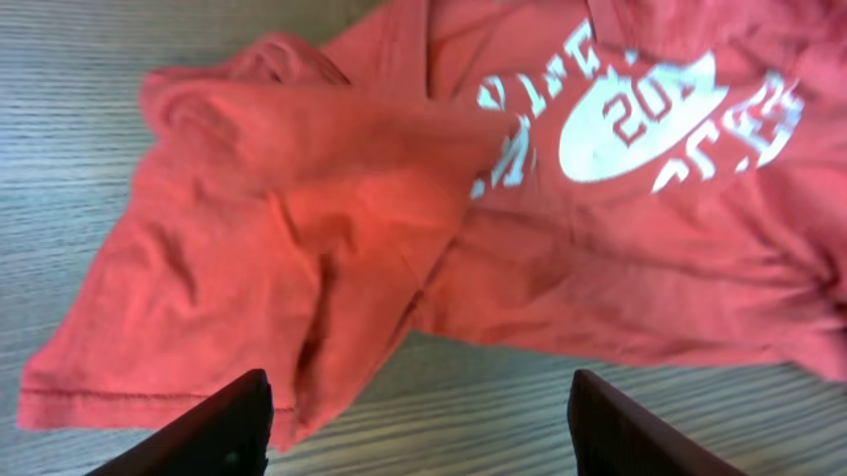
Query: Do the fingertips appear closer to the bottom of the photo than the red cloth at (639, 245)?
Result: yes
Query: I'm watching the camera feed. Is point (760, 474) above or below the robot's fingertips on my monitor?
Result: below
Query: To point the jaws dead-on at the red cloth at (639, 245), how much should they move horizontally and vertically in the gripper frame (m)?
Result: 0.13 right; 0.05 down
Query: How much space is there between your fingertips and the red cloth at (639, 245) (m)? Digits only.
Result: 0.22
